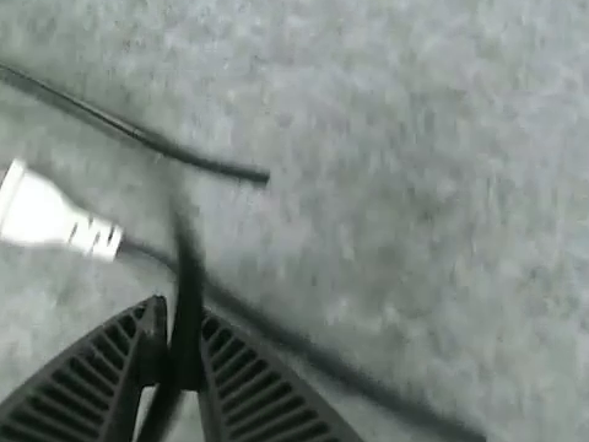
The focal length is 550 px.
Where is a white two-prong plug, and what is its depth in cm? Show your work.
Pixel: (31, 215)
Edge pixels: (26, 246), (37, 174)
Span in pixels = sqrt((37 - 26)^2 + (246 - 174)^2) = 73 px
Actual span: about 2.2 cm
Distance from the camera = focal length * actual span / span in pixels = 550 * 2.2 / 73 = 16.6 cm
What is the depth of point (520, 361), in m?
0.184
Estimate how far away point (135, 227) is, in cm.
17.8
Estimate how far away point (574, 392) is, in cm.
18.4
